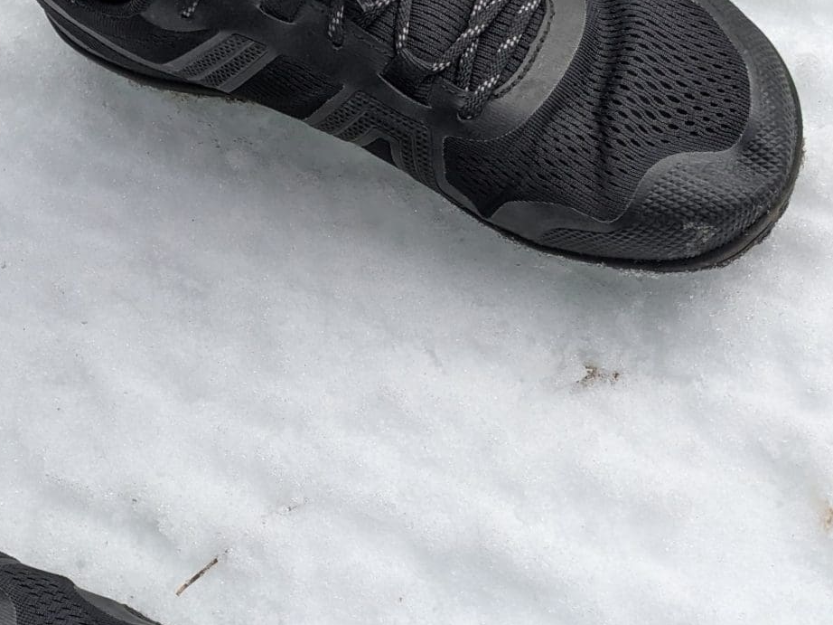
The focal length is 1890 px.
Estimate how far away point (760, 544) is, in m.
0.611
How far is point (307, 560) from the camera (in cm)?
62.9
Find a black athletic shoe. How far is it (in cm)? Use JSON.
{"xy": [441, 40], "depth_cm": 60.2}
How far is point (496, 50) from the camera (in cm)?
60.1
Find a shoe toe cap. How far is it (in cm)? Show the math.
Position in the image: (691, 176)
Endpoints: (623, 262), (770, 42)
Size in pixels = √((770 − 623)² + (262 − 42)²) = 265 px
Physical size ≈ 8.4 cm
Distance from the camera = focal length × physical size ÷ size in pixels = 1890 × 8.4 ÷ 265 = 59.9 cm
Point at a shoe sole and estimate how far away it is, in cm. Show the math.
Position in the image: (503, 232)
Endpoints: (60, 37), (753, 246)
Size in pixels = √((753 − 60)² + (246 − 37)²) = 724 px
Physical size ≈ 23.4 cm
Distance from the camera = focal length × physical size ÷ size in pixels = 1890 × 23.4 ÷ 724 = 61.1 cm
